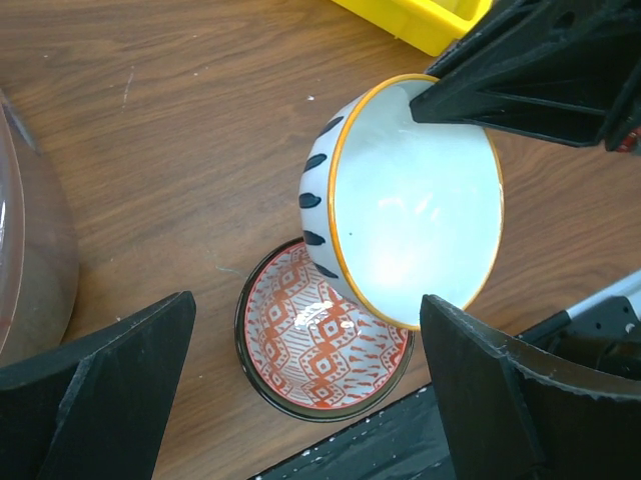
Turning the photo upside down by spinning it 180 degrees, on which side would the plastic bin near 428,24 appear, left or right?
left
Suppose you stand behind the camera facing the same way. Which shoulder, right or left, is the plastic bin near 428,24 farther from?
left
